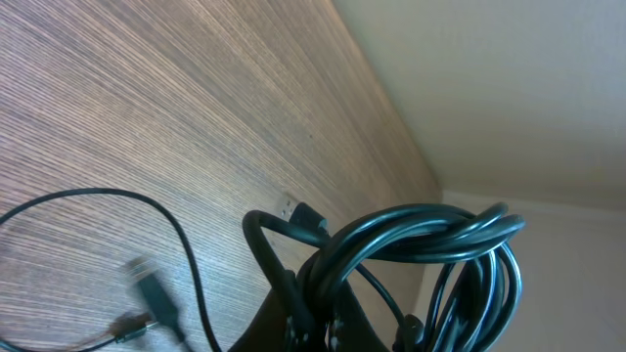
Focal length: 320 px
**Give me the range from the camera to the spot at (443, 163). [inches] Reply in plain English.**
From where the picture was taken, the spot at (443, 163) is about 30.0 inches away.

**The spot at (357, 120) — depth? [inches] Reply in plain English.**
In camera coordinates, the spot at (357, 120) has a depth of 20.4 inches.

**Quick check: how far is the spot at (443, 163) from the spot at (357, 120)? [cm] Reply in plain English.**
The distance from the spot at (443, 163) to the spot at (357, 120) is 34.8 centimeters.

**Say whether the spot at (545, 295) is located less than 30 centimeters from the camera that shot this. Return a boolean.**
False

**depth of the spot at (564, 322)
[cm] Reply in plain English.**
In camera coordinates, the spot at (564, 322) has a depth of 63.8 centimeters.

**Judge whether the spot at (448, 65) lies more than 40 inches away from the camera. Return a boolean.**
False

